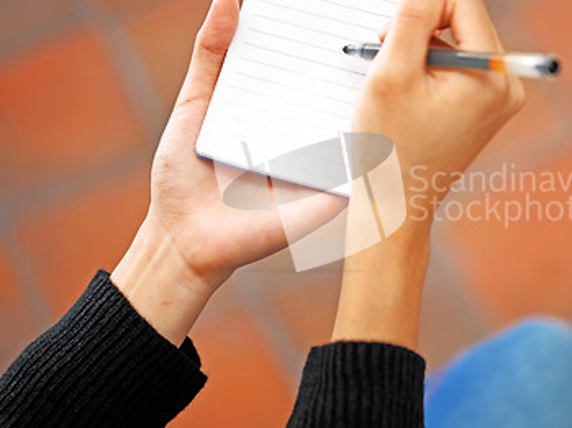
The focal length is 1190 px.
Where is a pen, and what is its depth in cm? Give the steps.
Location: (476, 59)
Endpoints: (341, 48), (559, 68)
Size in the image = sqrt((559 - 341)^2 + (68 - 48)^2) = 219 px
True size: about 10.5 cm
Distance from the camera = focal length * true size / size in the image = 1190 * 10.5 / 219 = 57.1 cm
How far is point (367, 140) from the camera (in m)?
0.585
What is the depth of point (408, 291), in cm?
58.9
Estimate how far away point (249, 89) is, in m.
0.658
